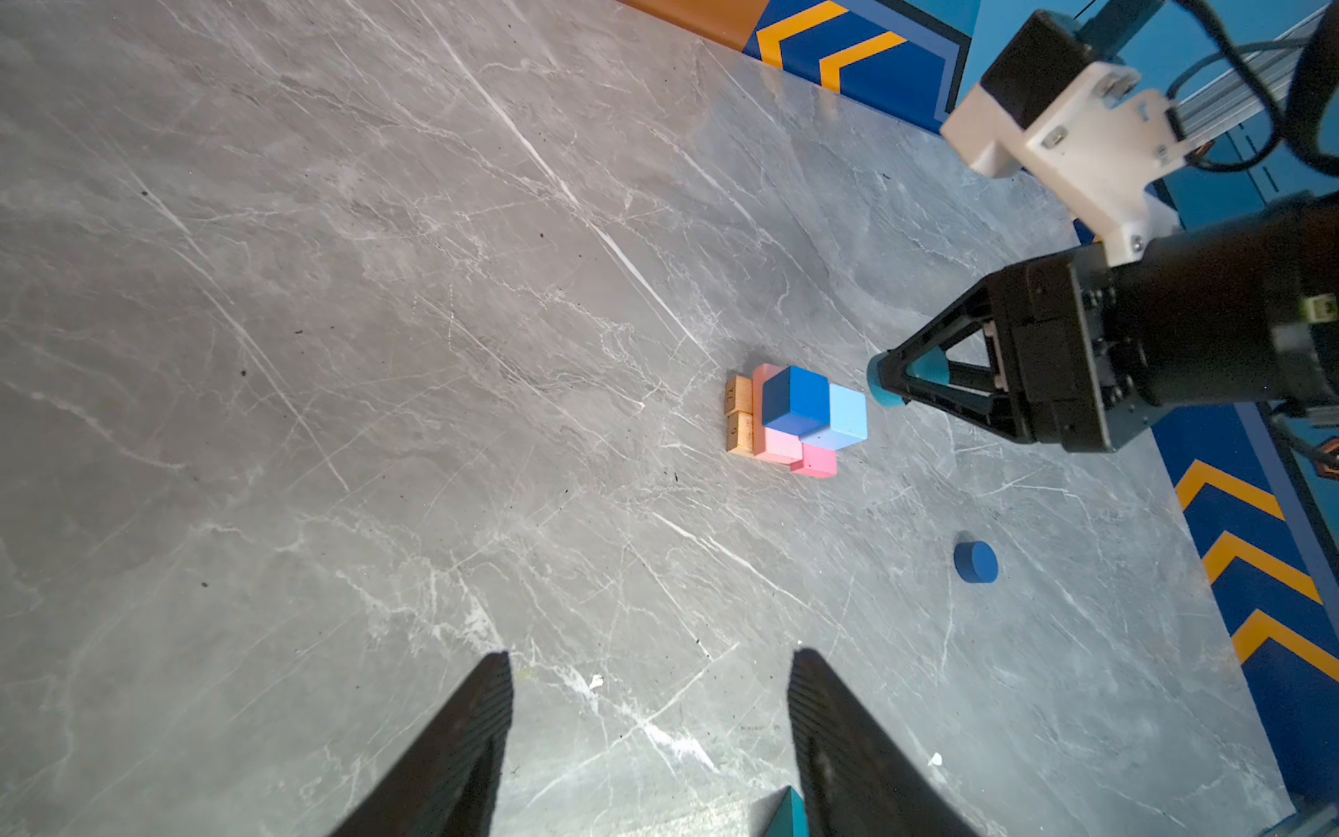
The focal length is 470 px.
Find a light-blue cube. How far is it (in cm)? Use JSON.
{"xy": [848, 425], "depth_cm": 29.4}
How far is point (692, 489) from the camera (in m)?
0.307
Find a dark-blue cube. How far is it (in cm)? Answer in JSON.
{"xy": [797, 402], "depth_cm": 28.4}
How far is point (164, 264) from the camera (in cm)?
23.2
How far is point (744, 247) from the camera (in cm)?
39.1
